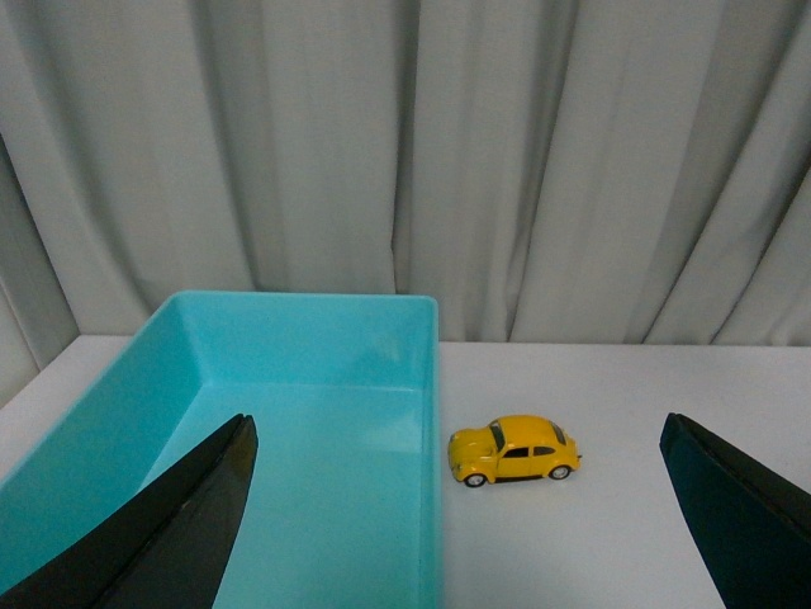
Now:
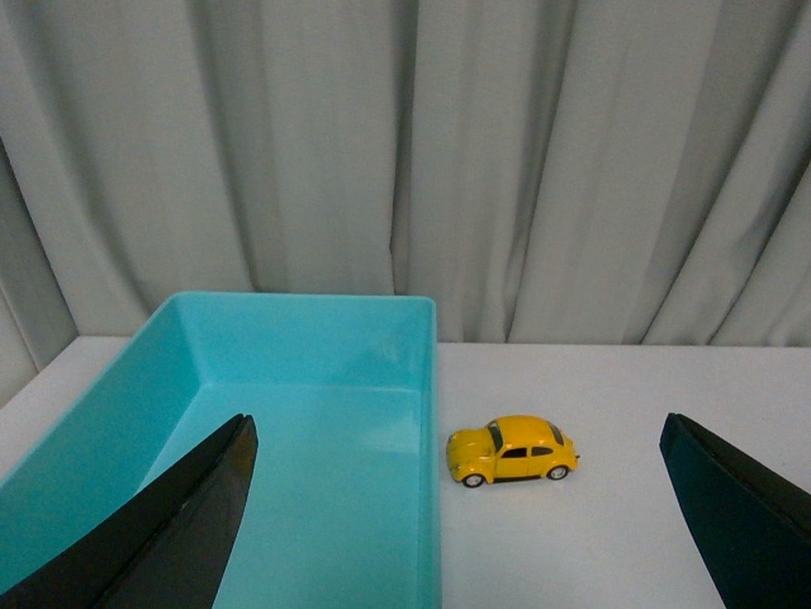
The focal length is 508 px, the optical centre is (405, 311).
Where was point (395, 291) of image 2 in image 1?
[397, 290]
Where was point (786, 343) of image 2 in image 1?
[788, 342]
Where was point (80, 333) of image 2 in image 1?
[81, 332]
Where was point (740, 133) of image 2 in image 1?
[743, 132]
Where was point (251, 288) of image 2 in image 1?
[252, 287]
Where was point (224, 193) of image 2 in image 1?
[226, 192]
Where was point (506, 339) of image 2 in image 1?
[507, 338]
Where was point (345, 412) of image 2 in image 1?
[346, 412]
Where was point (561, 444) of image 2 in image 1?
[564, 444]
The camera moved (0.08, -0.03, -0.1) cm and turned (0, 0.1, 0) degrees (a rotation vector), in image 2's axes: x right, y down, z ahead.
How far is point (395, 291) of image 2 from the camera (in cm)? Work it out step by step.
Same point in image 1: (397, 290)
Lens distortion: small
Corrected for the turn = (397, 290) rotated by (0, -0.1, 0) degrees = (396, 290)
Disparity in x = 396 − 395 = 1 px, too small to triangulate
Depth ≈ 53.6 cm
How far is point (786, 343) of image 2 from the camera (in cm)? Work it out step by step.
Same point in image 1: (788, 342)
Lens distortion: small
Corrected for the turn = (788, 342) rotated by (0, -0.1, 0) degrees = (787, 342)
Disparity in x = 787 − 786 = 1 px, too small to triangulate
Depth ≈ 57.4 cm
